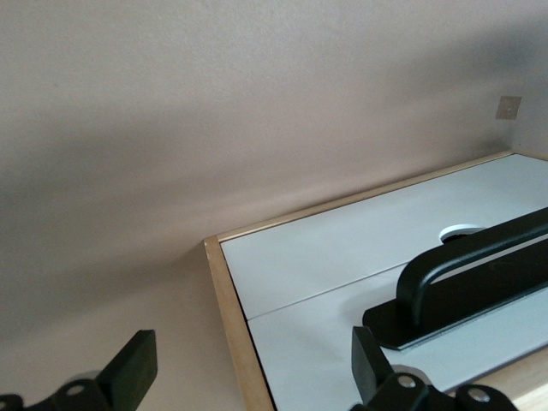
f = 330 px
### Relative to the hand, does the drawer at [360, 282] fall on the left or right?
right

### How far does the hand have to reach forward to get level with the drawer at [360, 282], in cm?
about 4.3 cm

